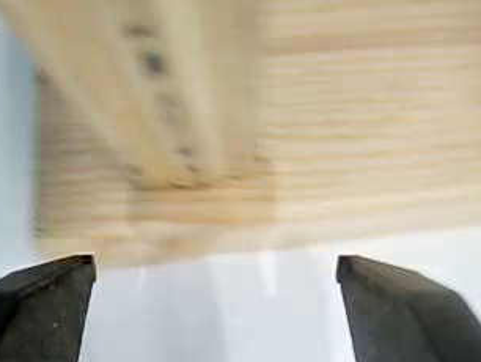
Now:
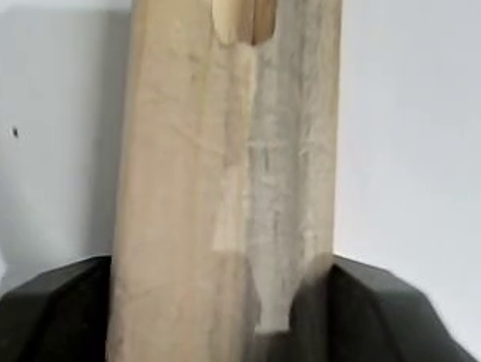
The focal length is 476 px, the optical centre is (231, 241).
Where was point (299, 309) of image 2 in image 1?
moved
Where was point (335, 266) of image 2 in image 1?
on the gripper
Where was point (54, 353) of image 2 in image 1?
on the gripper
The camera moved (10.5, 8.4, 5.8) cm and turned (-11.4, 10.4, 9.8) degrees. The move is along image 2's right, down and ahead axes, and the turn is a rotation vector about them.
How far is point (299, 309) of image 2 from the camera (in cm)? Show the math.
Same point in image 1: it moved, so can't triangulate
Depth ≈ 8.6 cm
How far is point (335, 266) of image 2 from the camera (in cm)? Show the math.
Same point in image 1: it moves with the camera, so can't triangulate
Depth ≈ 8.8 cm
